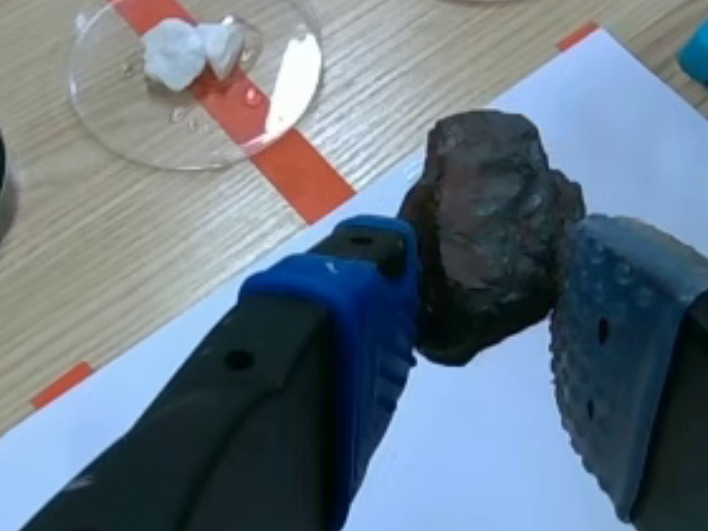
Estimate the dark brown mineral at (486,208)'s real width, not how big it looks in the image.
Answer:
2.1 centimetres or so.
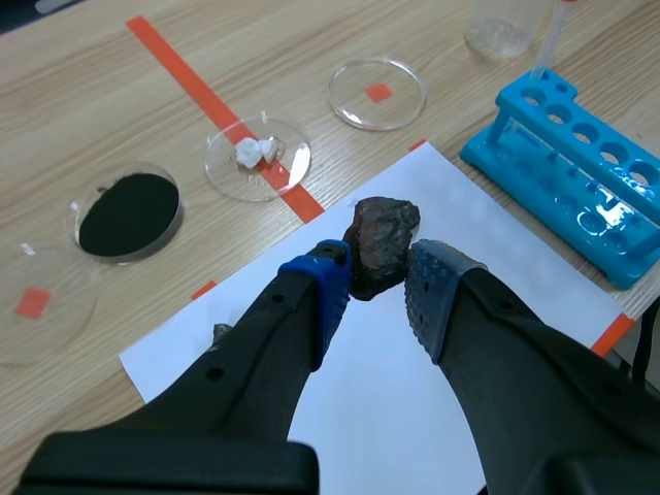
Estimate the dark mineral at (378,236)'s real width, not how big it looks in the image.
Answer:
2.3 centimetres or so.
